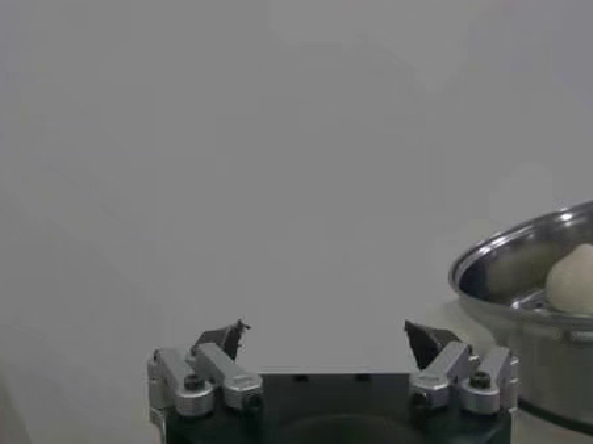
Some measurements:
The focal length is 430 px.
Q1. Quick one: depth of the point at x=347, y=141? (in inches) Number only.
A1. 22.3

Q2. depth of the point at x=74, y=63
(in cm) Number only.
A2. 55.8

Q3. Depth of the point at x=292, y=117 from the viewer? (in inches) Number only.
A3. 22.2

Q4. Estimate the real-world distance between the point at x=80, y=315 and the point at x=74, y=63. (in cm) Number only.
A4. 34.1

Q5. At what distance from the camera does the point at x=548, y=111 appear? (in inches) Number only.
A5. 22.0

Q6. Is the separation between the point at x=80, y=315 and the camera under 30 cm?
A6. no

